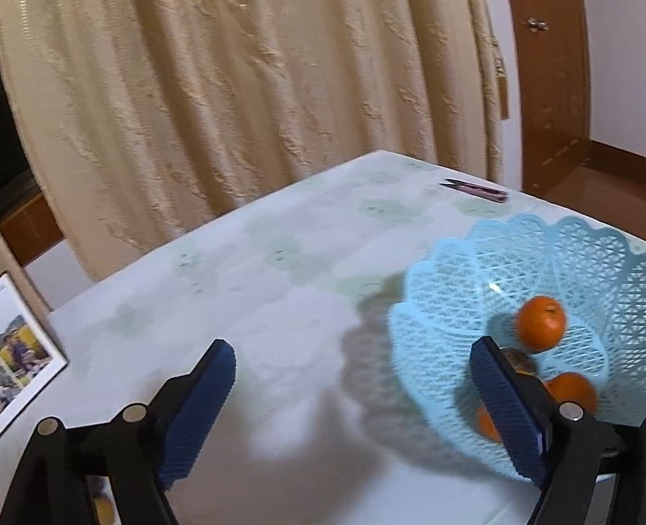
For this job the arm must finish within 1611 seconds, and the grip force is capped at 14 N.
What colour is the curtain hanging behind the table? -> The curtain is a golden beige.
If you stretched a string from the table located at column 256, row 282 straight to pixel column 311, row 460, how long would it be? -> About 0.212 metres.
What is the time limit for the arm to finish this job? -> 1611 seconds
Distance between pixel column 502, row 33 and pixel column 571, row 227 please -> About 1.240 metres.
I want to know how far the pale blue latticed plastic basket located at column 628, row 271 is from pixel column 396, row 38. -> About 0.750 metres.
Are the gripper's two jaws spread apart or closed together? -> The gripper's jaws are spread apart.
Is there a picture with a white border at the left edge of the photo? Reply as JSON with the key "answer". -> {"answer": "yes"}
